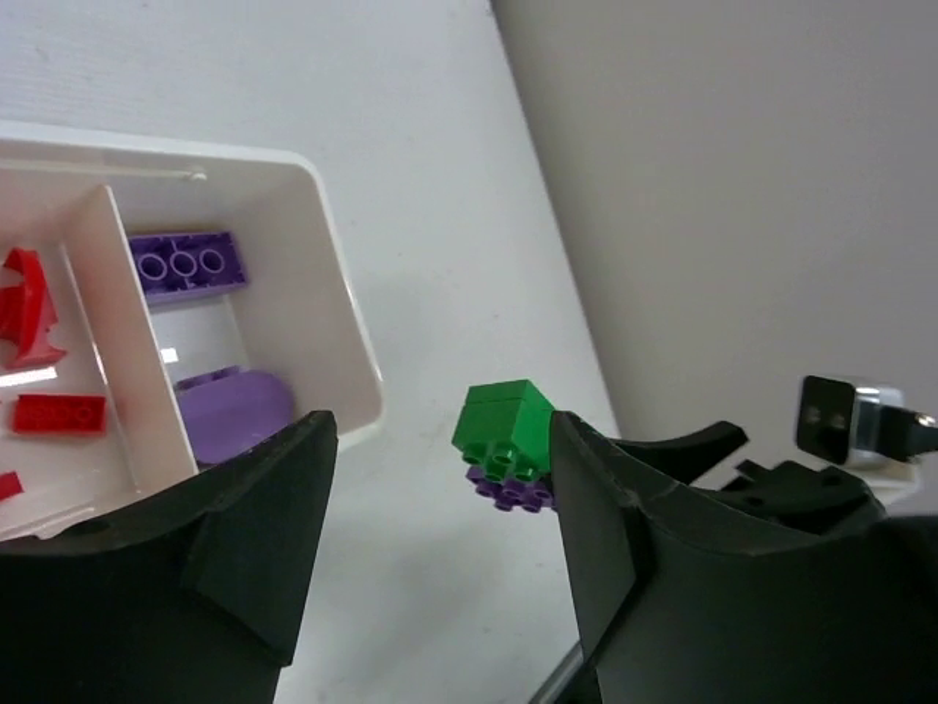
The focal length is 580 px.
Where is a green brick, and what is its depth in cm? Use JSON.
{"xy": [503, 429], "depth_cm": 22.8}
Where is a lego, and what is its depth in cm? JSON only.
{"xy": [40, 414], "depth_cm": 24.1}
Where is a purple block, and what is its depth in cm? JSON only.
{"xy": [183, 264], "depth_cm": 29.4}
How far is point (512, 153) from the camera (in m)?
0.641
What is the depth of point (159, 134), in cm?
32.4
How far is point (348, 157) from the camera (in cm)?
43.8
